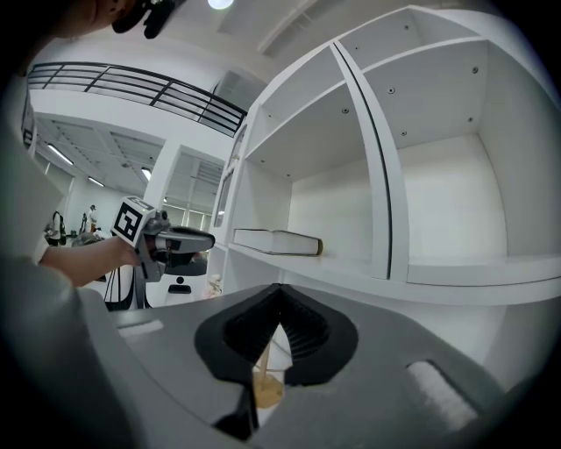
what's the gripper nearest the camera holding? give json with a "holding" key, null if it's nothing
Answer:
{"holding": null}
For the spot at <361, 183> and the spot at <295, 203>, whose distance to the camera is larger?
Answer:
spot at <295, 203>
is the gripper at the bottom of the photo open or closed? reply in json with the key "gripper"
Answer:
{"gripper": "closed"}
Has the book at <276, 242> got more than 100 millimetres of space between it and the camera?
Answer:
yes
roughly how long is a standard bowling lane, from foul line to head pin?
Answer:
about 18 metres (60 feet)
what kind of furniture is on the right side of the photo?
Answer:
a white shelving unit
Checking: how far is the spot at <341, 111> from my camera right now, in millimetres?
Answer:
217
